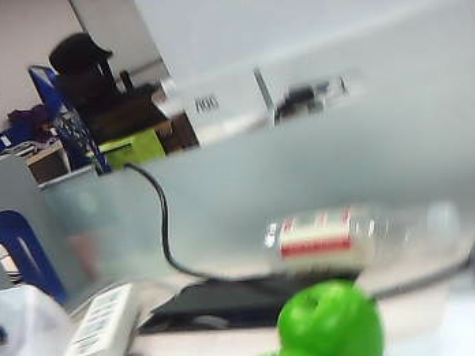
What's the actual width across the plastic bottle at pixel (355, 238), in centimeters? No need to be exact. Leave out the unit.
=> 6
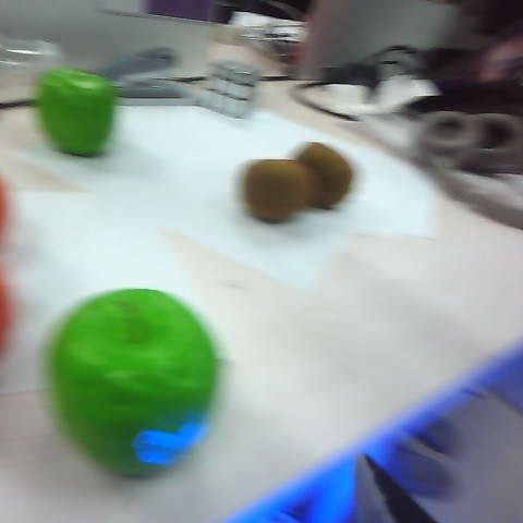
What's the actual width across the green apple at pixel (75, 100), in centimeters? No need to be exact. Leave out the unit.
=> 7
